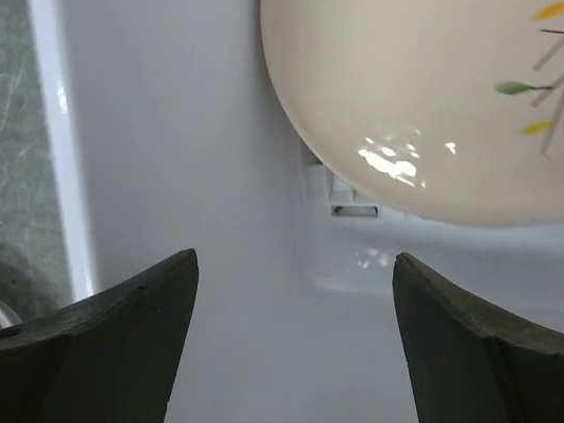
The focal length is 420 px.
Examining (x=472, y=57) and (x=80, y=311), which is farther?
(x=472, y=57)

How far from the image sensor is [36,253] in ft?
1.301

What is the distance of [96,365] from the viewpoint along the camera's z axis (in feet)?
0.275

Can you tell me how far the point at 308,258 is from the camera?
0.293 metres

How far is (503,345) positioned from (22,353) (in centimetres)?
7.5

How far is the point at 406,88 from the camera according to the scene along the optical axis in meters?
0.208

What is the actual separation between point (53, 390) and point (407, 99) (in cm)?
19.2

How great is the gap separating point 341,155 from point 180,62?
3.63 inches

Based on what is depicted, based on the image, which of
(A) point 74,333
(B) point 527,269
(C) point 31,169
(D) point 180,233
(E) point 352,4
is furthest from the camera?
(C) point 31,169

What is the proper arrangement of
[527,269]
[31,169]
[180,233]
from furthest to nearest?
[31,169] → [527,269] → [180,233]

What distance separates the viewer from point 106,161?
146 mm

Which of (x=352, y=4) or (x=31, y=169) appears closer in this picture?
(x=352, y=4)

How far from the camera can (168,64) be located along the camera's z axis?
0.172 metres

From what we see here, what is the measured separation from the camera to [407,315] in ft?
0.409

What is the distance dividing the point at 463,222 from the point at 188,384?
0.479ft

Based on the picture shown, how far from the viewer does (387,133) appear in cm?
21.3

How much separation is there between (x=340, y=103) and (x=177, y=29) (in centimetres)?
8.8

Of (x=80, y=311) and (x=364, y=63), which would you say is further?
(x=364, y=63)

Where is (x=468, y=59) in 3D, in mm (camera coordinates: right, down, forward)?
(91, -75, 197)

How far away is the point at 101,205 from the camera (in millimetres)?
146

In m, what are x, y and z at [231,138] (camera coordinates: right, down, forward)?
(-0.025, -0.037, 0.213)

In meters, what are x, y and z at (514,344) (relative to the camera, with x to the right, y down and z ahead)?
(0.038, 0.022, 0.065)

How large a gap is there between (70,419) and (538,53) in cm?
22.1
